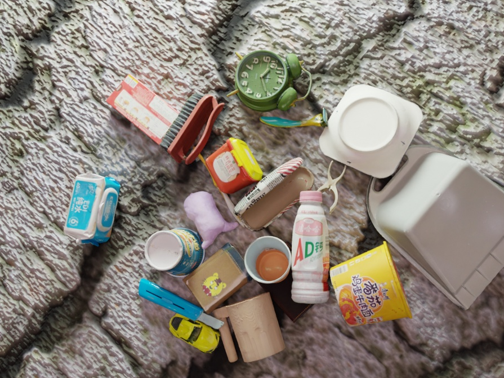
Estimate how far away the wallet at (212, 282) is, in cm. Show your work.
Edges: (194, 297), (242, 258)
True size ~ 11.5 cm
Size in pixels = sqrt((242 - 194)**2 + (297 - 258)**2) = 62 px
Focal length ~ 520 px
Distance = focal length * true size / size in pixels = 520 * 11.5 / 62 = 96.5 cm
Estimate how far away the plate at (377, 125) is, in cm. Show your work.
Edges: (389, 92), (352, 167)
True size ~ 15.7 cm
Size in pixels = sqrt((389 - 352)**2 + (167 - 92)**2) = 84 px
Distance = focal length * true size / size in pixels = 520 * 15.7 / 84 = 97.2 cm
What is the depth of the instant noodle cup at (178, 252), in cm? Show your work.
Edges: (144, 252), (204, 252)
True size ~ 11.1 cm
Size in pixels = 204 - 144 = 60 px
Distance = focal length * true size / size in pixels = 520 * 11.1 / 60 = 96.2 cm
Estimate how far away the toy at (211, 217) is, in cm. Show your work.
Edges: (190, 193), (219, 234)
True size ~ 9.5 cm
Size in pixels = sqrt((219 - 190)**2 + (234 - 193)**2) = 50 px
Distance = focal length * true size / size in pixels = 520 * 9.5 / 50 = 98.8 cm
